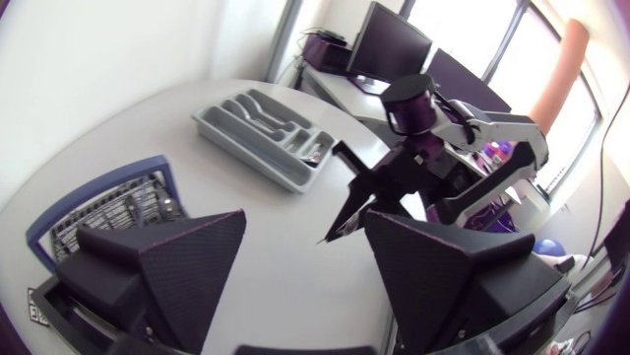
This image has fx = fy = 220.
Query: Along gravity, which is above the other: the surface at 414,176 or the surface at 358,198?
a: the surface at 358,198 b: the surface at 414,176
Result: b
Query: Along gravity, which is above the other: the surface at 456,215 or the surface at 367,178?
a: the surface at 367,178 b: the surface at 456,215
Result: a
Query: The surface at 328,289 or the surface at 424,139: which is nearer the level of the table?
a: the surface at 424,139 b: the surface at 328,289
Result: b
